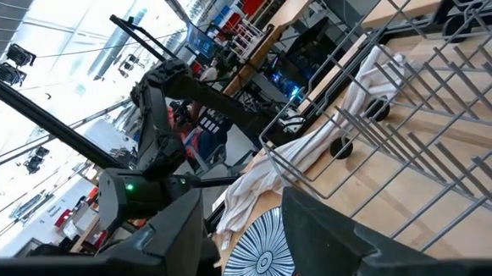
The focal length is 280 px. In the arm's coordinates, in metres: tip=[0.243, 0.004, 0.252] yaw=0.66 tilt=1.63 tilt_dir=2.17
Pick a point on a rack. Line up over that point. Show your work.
Rack: at (402, 174)
Where the gripper would land: below the image
Offset right in the image ≈ 0.087 m
Offset up in the image ≈ 0.264 m
Image right, in the arm's axes = (cos(yaw), sin(yaw)) = (cos(0.66), sin(0.66)) = (0.790, 0.613)
Image up, in the arm's axes = (-sin(yaw), cos(yaw)) = (-0.613, 0.790)
Move = offset right * image right + offset up * image up = 0.087 * (0.790, 0.613) + 0.264 * (-0.613, 0.790) = (-0.093, 0.262) m
Goal = tip + move = (0.243, 0.004) + (-0.093, 0.262) = (0.150, 0.266) m
Distance to move = sqrt((-0.093)^2 + 0.262^2) = 0.278 m
Lined up already (within 0.02 m)? 0.278 >= 0.02, so no
